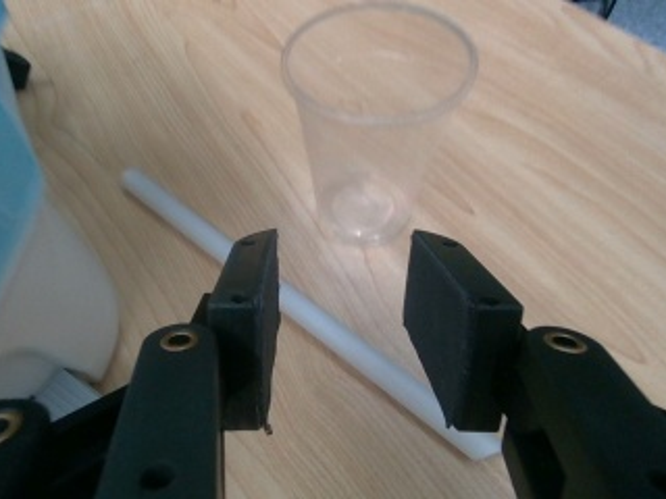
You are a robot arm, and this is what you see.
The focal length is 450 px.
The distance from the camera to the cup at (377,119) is 15.2 cm.
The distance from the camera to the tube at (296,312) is 21.3 cm.
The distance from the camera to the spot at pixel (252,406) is 8.0 cm.
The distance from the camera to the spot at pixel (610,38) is 32.0 cm.
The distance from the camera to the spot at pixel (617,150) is 26.7 cm.
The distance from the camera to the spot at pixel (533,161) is 26.3 cm.
